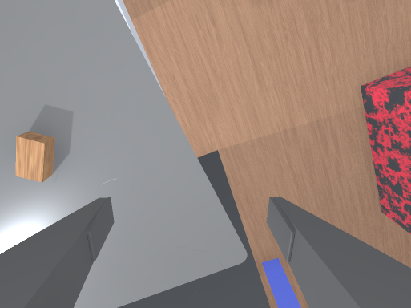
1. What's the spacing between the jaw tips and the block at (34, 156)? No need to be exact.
17 cm
